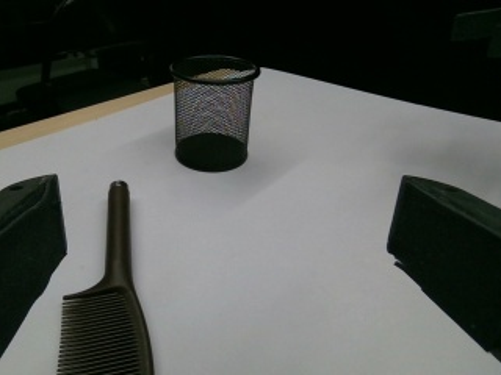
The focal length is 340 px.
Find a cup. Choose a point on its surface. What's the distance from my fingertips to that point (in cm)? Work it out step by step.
Where the fingertips would meet: pixel (235, 193), depth ≈ 11.2 cm
Cup: pixel (223, 110), depth ≈ 32.3 cm
Forward = object depth − fingertip depth = 32.3 − 11.2 = 21.1 cm
Right of the fingertips ≈ 0.7 cm
Down from the fingertips ≈ -7.6 cm
Total distance = √(forward² + right² + down²) = √(21.1² + 0.7² + (-7.6)²) = 22.4 cm
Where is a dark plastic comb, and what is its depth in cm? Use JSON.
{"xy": [104, 339], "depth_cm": 19.3}
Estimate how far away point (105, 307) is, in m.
0.208
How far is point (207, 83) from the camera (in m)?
0.306
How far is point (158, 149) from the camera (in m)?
0.401
